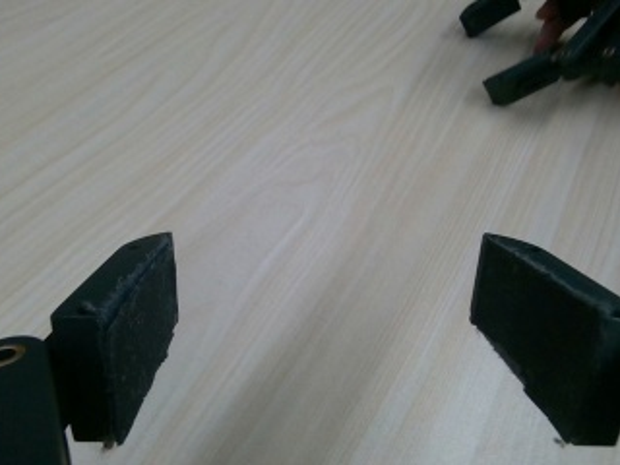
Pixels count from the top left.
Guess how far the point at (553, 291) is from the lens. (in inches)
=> About 3.1 in.
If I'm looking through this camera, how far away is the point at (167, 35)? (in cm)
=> Estimated at 31.3 cm.
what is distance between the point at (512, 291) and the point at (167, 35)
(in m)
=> About 0.315 m.
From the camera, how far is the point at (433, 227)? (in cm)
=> Depth: 23.7 cm.
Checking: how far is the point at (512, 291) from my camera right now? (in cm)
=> Maybe 8.8 cm.
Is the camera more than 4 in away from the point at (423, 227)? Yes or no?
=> Yes.
